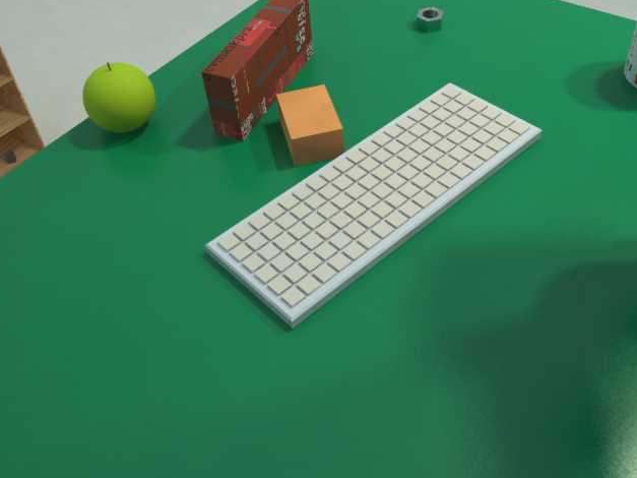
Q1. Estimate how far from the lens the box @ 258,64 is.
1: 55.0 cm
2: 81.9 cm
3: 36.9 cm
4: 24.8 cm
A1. 2

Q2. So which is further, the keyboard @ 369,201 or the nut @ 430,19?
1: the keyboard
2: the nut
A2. 2

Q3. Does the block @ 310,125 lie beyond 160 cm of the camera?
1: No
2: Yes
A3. 1

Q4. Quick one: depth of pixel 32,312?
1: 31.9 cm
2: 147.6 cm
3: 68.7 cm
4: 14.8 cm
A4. 3

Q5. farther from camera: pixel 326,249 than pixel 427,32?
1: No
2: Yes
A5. 1

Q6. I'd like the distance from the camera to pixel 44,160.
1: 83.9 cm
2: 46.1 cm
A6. 1

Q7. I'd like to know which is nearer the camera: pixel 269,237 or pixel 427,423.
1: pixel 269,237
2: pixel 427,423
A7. 2

